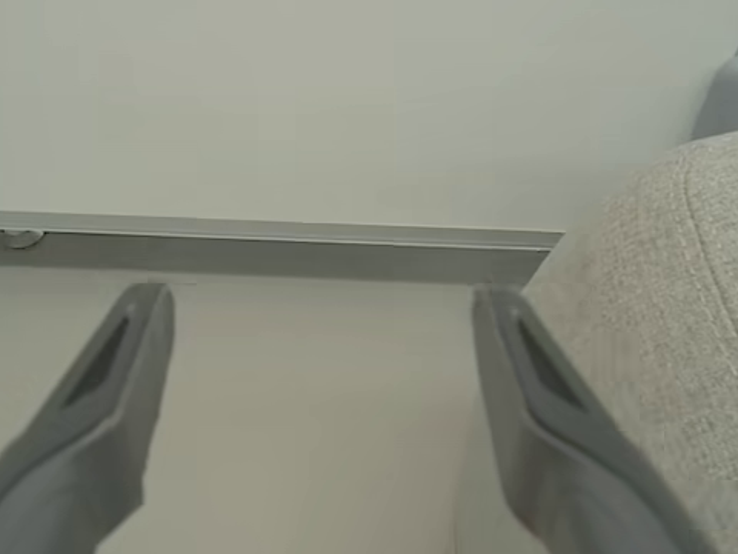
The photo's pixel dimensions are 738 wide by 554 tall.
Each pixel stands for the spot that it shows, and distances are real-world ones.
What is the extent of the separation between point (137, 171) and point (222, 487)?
0.242 m

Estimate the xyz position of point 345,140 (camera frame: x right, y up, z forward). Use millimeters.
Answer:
(-18, 99, 546)

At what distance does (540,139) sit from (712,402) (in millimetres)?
383

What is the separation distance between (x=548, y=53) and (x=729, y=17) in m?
0.112

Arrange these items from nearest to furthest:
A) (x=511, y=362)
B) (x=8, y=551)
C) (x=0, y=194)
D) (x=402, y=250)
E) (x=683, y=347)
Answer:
(x=8, y=551) → (x=511, y=362) → (x=683, y=347) → (x=0, y=194) → (x=402, y=250)

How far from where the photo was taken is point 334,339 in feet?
1.997

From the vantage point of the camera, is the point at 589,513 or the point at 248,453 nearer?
the point at 589,513

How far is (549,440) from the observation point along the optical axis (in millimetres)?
84

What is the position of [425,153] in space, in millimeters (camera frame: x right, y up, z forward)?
(40, 91, 555)

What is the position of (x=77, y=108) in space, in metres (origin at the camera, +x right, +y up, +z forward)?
(-0.210, 0.121, 0.521)

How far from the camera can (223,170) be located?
1.841 ft

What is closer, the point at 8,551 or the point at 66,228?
the point at 8,551

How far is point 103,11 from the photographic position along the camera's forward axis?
0.471m

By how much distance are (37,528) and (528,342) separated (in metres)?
0.062

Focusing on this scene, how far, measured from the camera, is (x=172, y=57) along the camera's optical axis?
0.496m

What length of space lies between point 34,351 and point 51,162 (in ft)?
0.498

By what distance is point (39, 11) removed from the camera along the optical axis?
46.9cm

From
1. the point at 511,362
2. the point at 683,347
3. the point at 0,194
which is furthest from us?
the point at 0,194

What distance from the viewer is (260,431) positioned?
0.542 meters

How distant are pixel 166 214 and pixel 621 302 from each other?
0.432 m

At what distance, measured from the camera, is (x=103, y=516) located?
8.4cm

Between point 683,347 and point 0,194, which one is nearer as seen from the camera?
point 683,347

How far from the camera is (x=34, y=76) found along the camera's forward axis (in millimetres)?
502
